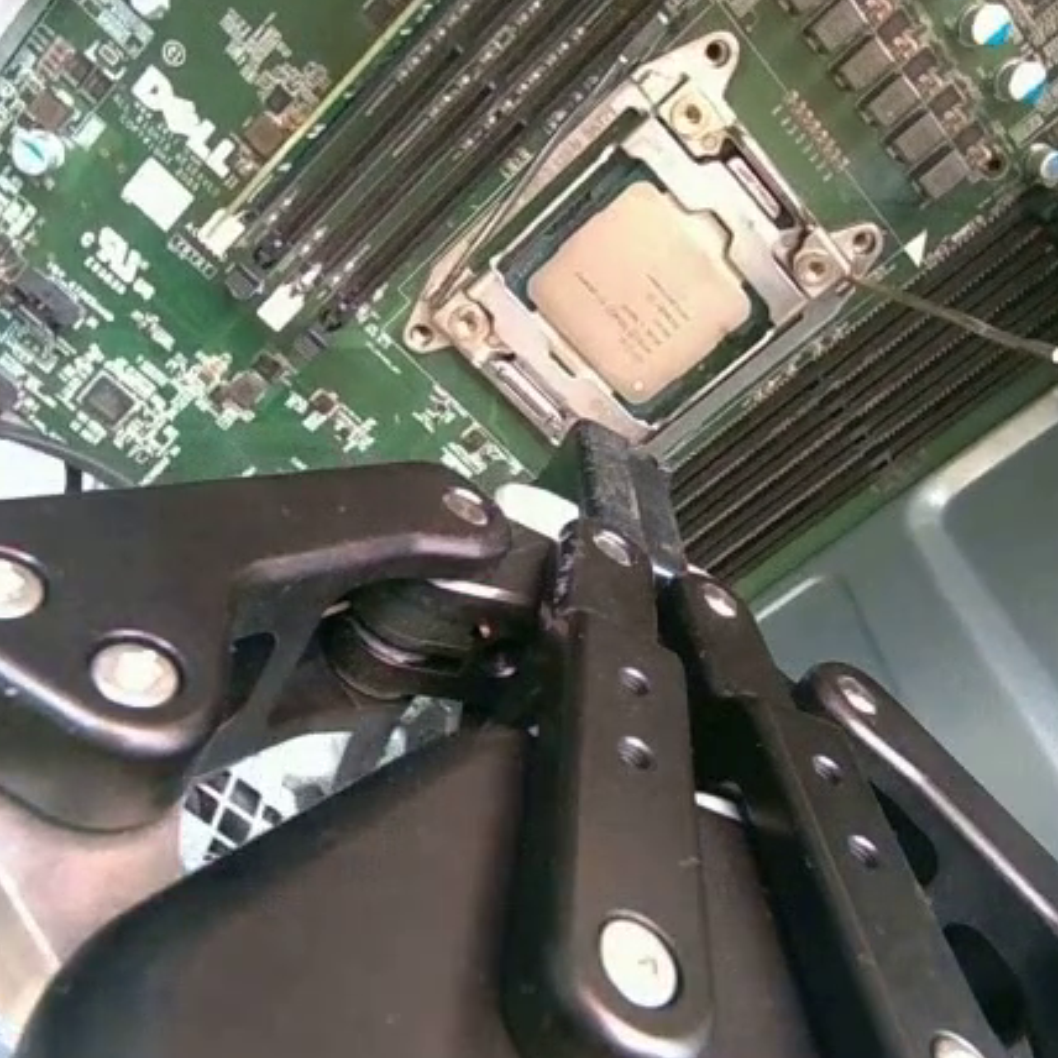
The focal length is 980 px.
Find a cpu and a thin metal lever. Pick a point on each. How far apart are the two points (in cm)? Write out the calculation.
Cpu: pixel (651, 292), depth ~ 23.6 cm
Thin metal lever: pixel (965, 322), depth ~ 24.0 cm
Gap in the image plane ~ 7.8 cm
Depth gap = 24.0 - 23.6 = 0.4 cm
Straight-line distance = sqrt(gap in the image plane**2 + depth gap**2) = sqrt(7.8**2 + 0.4**2) = 7.8 cm
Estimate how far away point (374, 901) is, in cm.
6.7
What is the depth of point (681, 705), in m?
0.09
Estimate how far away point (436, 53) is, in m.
0.22
